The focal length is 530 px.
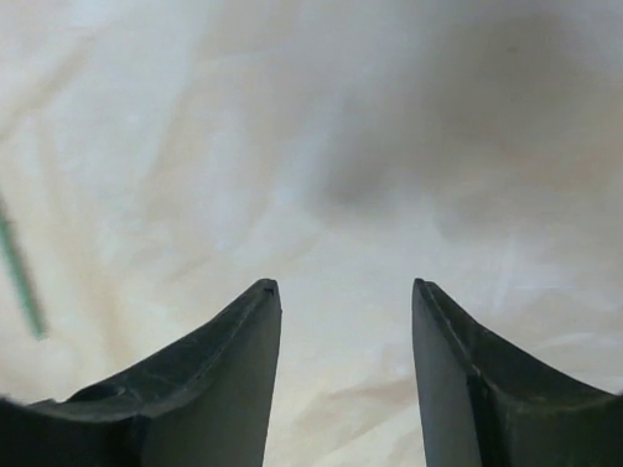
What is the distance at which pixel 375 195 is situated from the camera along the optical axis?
0.17 meters

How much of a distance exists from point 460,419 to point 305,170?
107 mm

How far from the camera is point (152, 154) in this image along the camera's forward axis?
0.639 feet

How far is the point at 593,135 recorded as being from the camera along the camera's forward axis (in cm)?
13.6

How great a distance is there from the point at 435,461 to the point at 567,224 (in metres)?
0.08

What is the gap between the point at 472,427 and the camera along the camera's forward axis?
0.08 metres

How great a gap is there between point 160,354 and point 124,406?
0.03m

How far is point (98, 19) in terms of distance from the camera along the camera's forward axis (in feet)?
0.58

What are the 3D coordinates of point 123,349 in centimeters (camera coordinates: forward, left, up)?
(26.6, 9.1, -5.7)

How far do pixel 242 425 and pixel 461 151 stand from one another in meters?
0.10

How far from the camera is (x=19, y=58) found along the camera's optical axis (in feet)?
0.65

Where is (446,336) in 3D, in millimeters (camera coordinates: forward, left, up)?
(100, -26, -20)

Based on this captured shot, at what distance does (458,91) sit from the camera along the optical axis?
0.14m

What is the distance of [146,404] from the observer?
0.07 metres

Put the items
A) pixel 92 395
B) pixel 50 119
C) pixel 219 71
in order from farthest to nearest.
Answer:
pixel 50 119 → pixel 219 71 → pixel 92 395

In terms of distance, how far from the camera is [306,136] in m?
0.17

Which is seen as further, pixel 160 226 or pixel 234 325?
pixel 160 226

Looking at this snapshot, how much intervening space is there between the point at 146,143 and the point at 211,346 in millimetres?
116

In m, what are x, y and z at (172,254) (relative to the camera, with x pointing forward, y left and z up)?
(0.219, 0.056, -0.008)

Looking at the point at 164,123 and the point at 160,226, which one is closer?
the point at 164,123

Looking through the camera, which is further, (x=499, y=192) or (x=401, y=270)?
(x=401, y=270)

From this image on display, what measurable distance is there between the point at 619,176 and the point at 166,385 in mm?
127

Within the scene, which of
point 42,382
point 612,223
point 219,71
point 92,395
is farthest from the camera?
point 42,382
